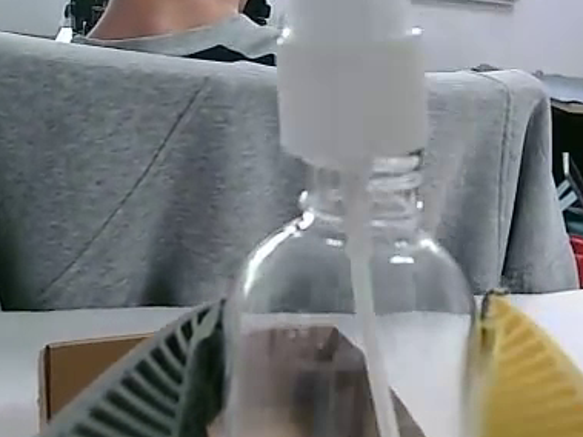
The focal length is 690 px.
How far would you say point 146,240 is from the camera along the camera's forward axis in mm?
468

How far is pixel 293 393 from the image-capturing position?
0.105 meters

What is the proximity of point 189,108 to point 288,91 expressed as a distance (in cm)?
34.4

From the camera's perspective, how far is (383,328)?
4.07 inches

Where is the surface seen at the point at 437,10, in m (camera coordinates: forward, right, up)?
(2.205, 0.476, 0.678)

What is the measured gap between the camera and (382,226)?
0.103 m

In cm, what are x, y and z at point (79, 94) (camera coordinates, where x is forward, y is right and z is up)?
(41.9, -12.8, 7.5)

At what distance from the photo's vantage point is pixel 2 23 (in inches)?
68.39

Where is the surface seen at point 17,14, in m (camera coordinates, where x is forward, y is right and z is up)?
(1.753, -0.691, 0.515)

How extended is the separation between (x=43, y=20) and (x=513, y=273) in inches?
61.49

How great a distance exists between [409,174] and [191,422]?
0.155 feet

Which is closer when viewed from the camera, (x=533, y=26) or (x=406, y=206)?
(x=406, y=206)

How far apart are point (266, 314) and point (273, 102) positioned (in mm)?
354

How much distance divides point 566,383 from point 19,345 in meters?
0.397

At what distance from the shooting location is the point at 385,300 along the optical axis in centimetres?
10.4

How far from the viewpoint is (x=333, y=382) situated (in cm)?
10.3

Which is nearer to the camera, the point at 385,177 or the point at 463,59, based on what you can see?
the point at 385,177

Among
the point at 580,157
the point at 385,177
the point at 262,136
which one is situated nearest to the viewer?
the point at 385,177

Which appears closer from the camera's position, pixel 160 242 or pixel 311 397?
pixel 311 397

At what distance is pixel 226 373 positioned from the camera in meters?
0.114

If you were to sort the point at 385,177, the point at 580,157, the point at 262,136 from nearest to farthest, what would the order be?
the point at 385,177, the point at 262,136, the point at 580,157

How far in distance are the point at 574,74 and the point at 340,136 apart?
99.59 inches

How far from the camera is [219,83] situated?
435 mm
